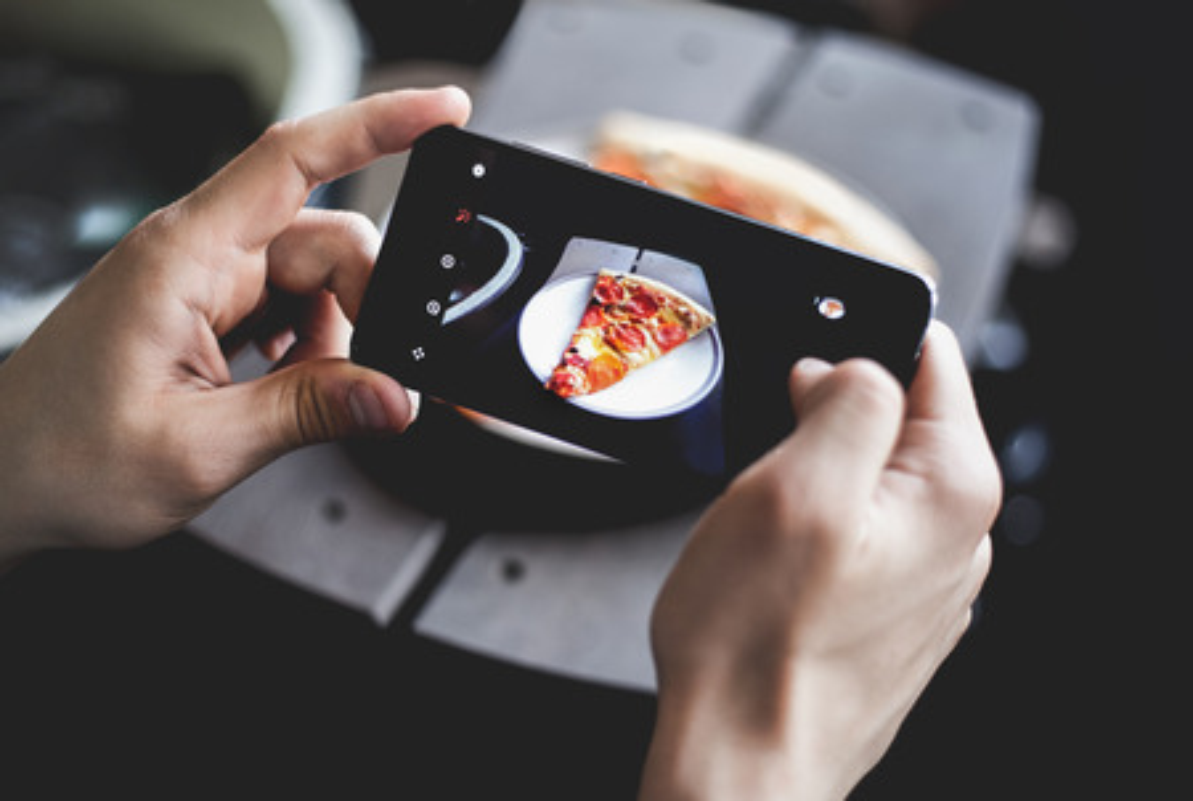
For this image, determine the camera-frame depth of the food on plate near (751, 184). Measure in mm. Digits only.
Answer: 547
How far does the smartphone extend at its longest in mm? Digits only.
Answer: 154
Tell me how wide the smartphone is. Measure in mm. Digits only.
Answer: 76
